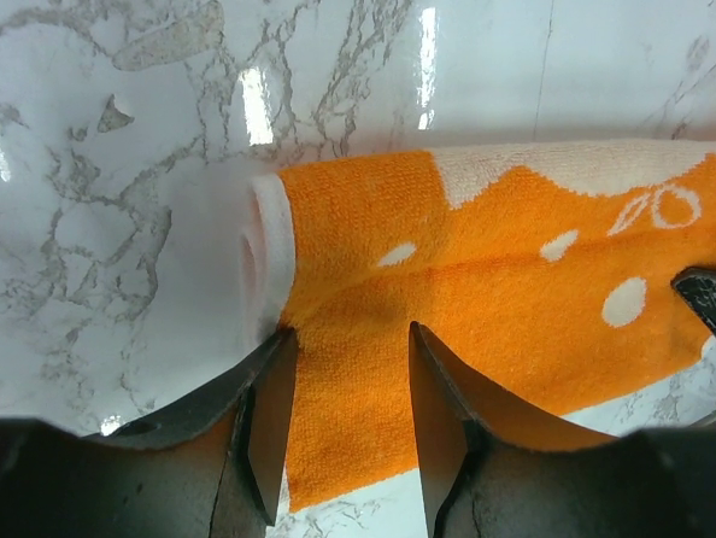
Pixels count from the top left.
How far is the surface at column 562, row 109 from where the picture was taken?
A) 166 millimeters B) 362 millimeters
A
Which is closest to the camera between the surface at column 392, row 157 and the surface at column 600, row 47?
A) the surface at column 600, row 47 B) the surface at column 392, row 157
B
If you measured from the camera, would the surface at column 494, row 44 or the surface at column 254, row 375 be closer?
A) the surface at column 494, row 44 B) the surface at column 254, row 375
B
